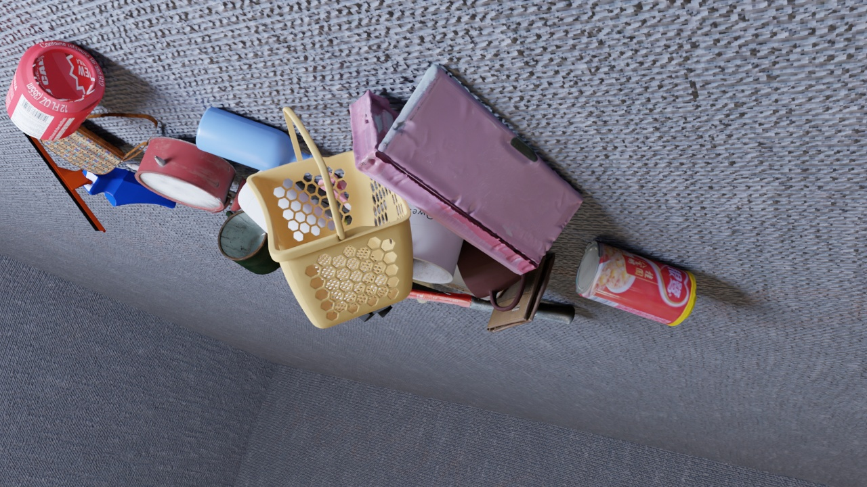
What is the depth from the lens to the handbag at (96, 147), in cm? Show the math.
Edges: (66, 160), (153, 116)
Real size across the line of sight ≈ 12.3 cm
Size in the image = √((153 - 66)² + (160 - 116)²) = 97 px
Focal length ≈ 620 px
Distance from the camera = focal length · real size / size in the image = 620 · 12.3 / 97 = 78.6 cm
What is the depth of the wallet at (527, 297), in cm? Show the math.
Edges: (554, 253), (488, 330)
Real size across the line of sight ≈ 13.5 cm
Size in the image = √((554 - 488)² + (330 - 253)²) = 101 px
Distance from the camera = focal length · real size / size in the image = 620 · 13.5 / 101 = 82.9 cm
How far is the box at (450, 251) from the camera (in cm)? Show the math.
Edges: (411, 210), (516, 281)
Real size across the line of sight ≈ 17.3 cm
Size in the image = √((516 - 411)² + (281 - 210)²) = 127 px
Distance from the camera = focal length · real size / size in the image = 620 · 17.3 / 127 = 84.5 cm
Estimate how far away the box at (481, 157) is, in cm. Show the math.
Edges: (361, 95), (559, 235)
Real size across the line of sight ≈ 22.2 cm
Size in the image = √((559 - 361)² + (235 - 95)²) = 242 px
Distance from the camera = focal length · real size / size in the image = 620 · 22.2 / 242 = 56.9 cm
